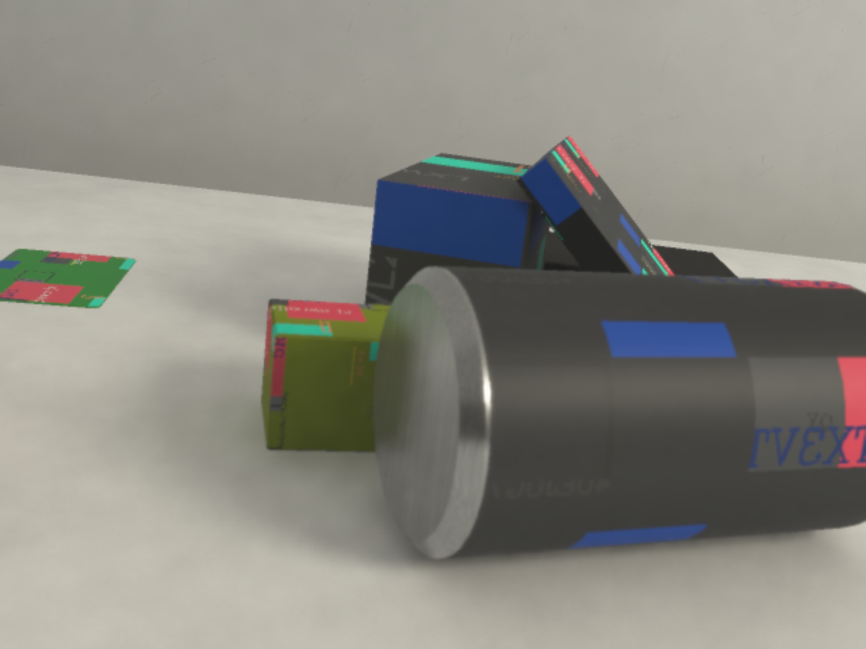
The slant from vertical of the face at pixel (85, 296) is 90°.
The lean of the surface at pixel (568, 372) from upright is 36°.
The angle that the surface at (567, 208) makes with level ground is 90°.
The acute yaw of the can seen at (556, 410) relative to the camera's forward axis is 68°.
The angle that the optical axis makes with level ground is 16°.
